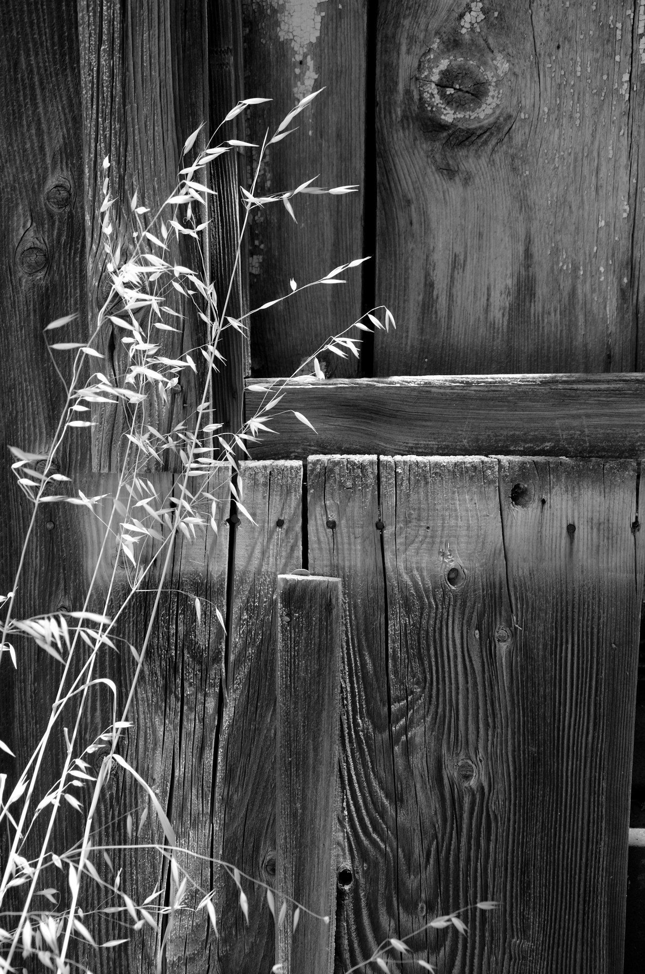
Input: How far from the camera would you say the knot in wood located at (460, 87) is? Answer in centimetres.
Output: 72.3 centimetres
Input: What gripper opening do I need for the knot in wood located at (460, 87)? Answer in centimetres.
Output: 6.0 centimetres
